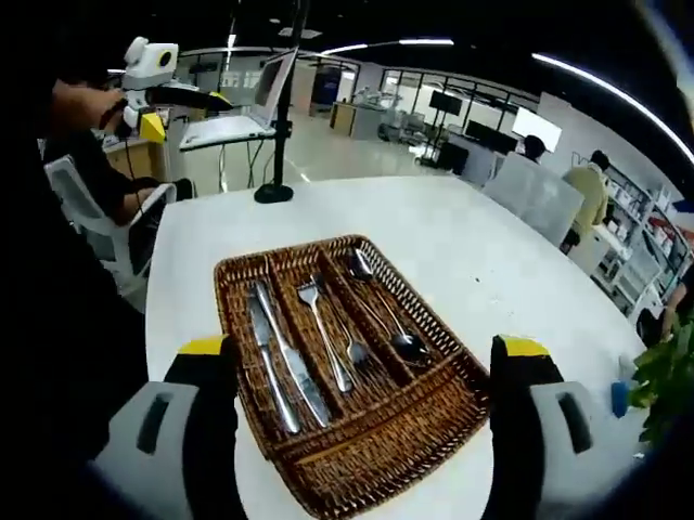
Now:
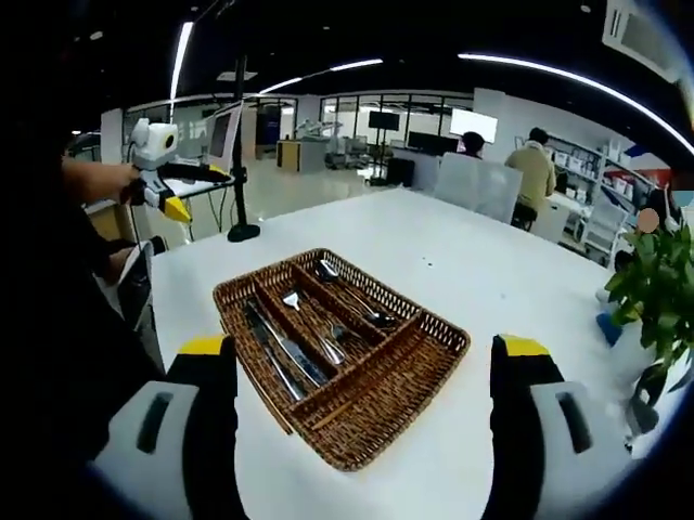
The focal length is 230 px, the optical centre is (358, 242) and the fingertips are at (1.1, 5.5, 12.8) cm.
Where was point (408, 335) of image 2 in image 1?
[437, 373]
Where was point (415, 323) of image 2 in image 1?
[450, 362]
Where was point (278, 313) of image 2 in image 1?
[287, 312]
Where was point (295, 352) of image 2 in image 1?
[298, 368]
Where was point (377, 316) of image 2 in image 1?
[409, 342]
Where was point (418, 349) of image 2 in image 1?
[441, 391]
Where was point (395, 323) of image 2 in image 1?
[427, 359]
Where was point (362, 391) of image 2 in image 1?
[365, 432]
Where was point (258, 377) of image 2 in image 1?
[248, 385]
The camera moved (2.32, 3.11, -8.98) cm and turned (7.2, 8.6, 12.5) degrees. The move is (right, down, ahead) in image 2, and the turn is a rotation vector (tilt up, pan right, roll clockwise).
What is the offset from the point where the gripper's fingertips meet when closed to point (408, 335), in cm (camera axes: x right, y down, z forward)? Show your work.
Match in image 1: (437, 373)
Lens distortion: too large to triangulate
Depth by eye ≈ 32.8 cm
Right of the camera ≈ 7.7 cm
Down from the camera ≈ 14.3 cm
From the fingertips = (right, down, depth) - fingertips = (7.7, 14.3, 32.8) - (1.1, 5.5, 12.8) = (6.6, 8.8, 20.0) cm
Between the fingers? no
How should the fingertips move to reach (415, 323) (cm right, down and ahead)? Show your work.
Match in image 1: (450, 362)
Lens distortion: too large to triangulate
Depth by eye ≈ 32.9 cm
Right of the camera ≈ 8.8 cm
Down from the camera ≈ 12.4 cm
From the fingertips = (right, down, depth) - fingertips = (8.8, 12.4, 32.9) - (1.1, 5.5, 12.8) = (7.7, 6.9, 20.1) cm
Between the fingers? no
